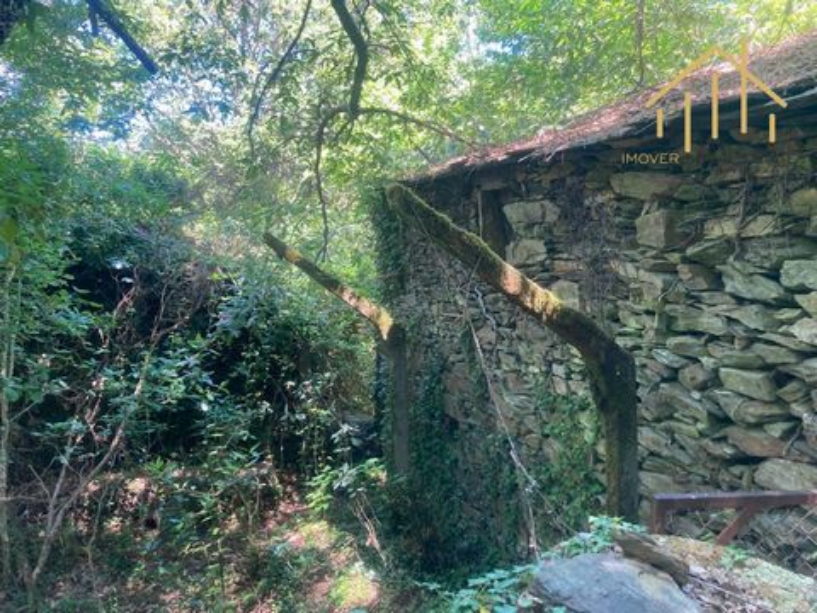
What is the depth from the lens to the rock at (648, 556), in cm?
168.7
